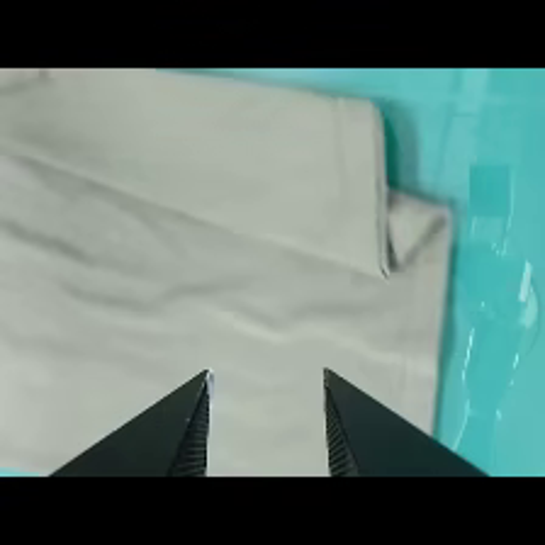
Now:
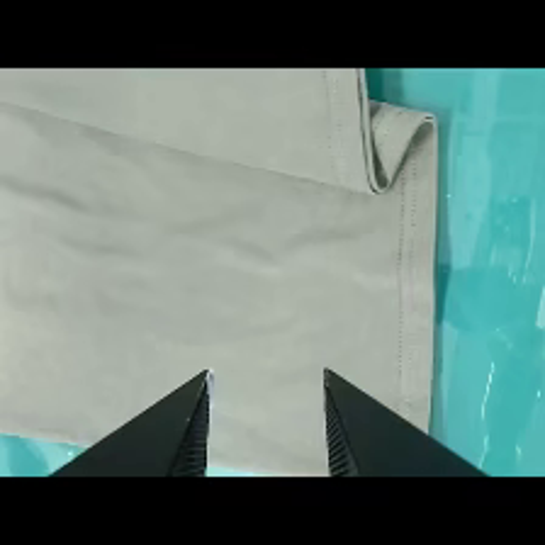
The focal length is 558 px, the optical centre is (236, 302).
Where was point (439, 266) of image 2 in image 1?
[443, 350]
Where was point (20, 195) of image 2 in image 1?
[16, 238]
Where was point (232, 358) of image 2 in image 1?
[234, 417]
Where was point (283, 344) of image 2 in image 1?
[286, 408]
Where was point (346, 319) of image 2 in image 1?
hidden
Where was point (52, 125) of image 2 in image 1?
[52, 171]
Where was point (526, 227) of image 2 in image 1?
[530, 321]
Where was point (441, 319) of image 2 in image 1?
[442, 399]
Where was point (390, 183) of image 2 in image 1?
[401, 268]
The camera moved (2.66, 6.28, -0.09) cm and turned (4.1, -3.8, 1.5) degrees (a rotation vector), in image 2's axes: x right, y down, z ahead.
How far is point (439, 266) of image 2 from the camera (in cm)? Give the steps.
Match in image 1: (443, 350)
Lens distortion: small
With the camera's turn undone = (443, 350) rotated by (-4.1, 3.8, -1.5) degrees = (490, 386)
Shift in y = 386 - 266 = 120 px
Pixels from centre = 386 - 302 = 84 px
Depth = (focal length * move down - pixels from centre * move ahead) / shift = (558 * 6.28 - 84 * (-0.09)) / 120 = (3504.24 - (-7.56)) / 120 = 3511.8 / 120 = 29.3 cm
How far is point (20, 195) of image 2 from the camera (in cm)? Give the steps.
Match in image 1: (16, 238)
Lens distortion: small
With the camera's turn undone = (16, 238) rotated by (-4.1, 3.8, -1.5) degrees = (58, 284)
Shift in y = 284 - 195 = 89 px
Pixels from centre = 284 - 302 = -18 px
Depth = (focal length * move down - pixels from centre * move ahead) / shift = (558 * 6.28 - (-18) * (-0.09)) / 89 = (3504.24 - 1.62) / 89 = 3502.62 / 89 = 39.4 cm
